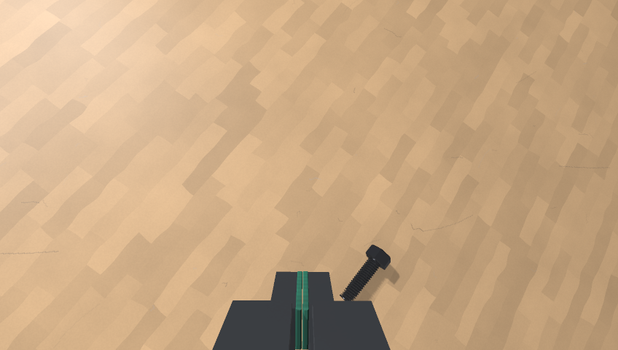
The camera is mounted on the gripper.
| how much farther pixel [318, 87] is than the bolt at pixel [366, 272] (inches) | 1.1 |
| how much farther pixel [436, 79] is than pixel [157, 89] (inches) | 1.3 |
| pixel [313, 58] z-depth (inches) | 7.5 |
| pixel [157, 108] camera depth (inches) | 6.6 |
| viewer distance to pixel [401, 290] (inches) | 6.6 |
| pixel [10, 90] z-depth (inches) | 6.2 |
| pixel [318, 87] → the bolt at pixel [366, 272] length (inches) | 4.5 |
